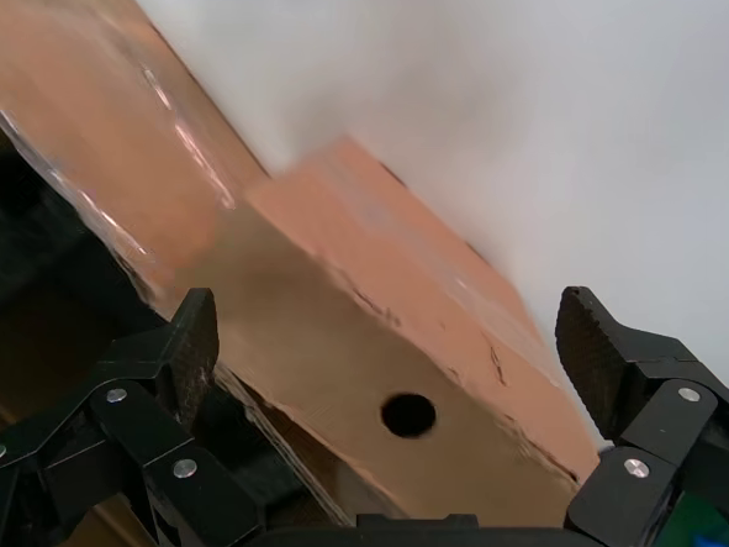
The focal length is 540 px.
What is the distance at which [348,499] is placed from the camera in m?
0.243

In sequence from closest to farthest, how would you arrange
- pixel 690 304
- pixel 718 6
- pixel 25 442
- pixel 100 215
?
pixel 25 442, pixel 100 215, pixel 718 6, pixel 690 304

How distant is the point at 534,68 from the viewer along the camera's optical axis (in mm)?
368

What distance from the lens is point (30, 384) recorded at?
0.454 meters

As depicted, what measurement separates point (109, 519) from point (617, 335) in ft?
1.562

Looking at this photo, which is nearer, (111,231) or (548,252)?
(111,231)

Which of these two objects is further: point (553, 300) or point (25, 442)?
point (553, 300)

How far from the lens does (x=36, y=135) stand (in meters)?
0.204

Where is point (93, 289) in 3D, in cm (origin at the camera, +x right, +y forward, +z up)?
(-25.2, 48.7, -1.5)

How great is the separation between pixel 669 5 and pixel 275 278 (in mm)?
324

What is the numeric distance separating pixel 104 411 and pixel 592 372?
11.3 centimetres

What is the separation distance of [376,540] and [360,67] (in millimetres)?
347

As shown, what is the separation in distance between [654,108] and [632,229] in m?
0.089

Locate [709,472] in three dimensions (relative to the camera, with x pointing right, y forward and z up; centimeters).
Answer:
(6.5, 10.3, -3.8)

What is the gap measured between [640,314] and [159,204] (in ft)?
1.246

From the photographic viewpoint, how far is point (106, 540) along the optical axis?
44.5cm

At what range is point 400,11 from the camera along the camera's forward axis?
355 mm

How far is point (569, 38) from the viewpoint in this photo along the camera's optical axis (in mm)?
360

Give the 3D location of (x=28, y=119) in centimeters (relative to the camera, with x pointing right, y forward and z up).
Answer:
(-13.3, 20.6, 6.1)

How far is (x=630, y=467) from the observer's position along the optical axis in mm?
86

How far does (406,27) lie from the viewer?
359 millimetres

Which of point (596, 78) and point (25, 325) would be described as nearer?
point (596, 78)

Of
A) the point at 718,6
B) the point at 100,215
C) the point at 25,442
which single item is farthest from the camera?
the point at 718,6
